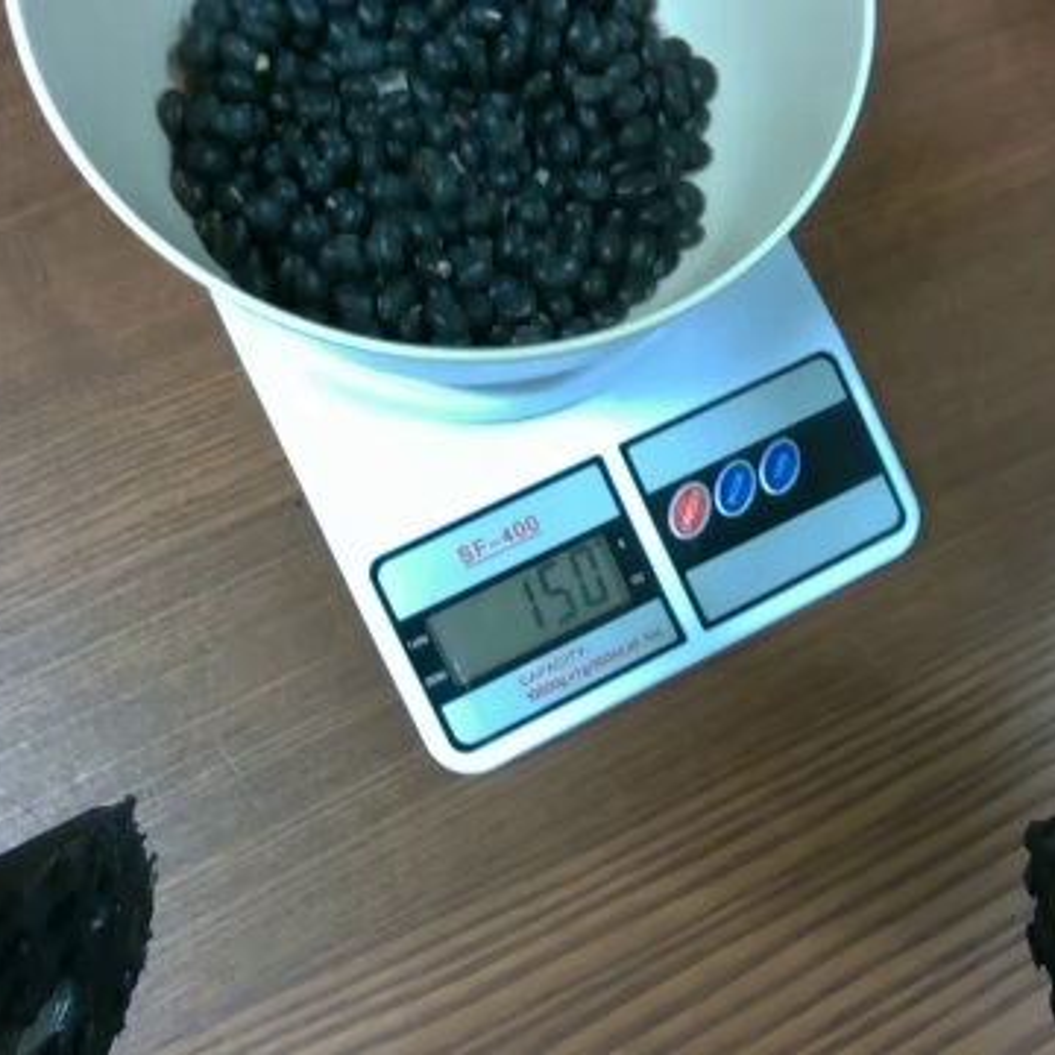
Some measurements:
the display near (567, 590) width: 2.0 cm
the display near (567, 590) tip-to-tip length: 5.1 cm
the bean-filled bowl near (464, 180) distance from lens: 23.4 cm
